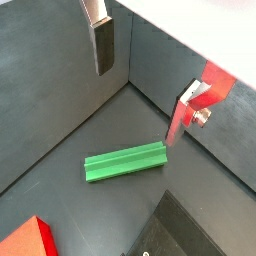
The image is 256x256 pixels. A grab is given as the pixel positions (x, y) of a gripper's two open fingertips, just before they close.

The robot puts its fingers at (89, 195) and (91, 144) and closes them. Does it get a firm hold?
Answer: No

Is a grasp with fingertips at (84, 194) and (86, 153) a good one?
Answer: No

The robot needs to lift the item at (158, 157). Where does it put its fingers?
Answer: [[123, 148], [128, 182]]

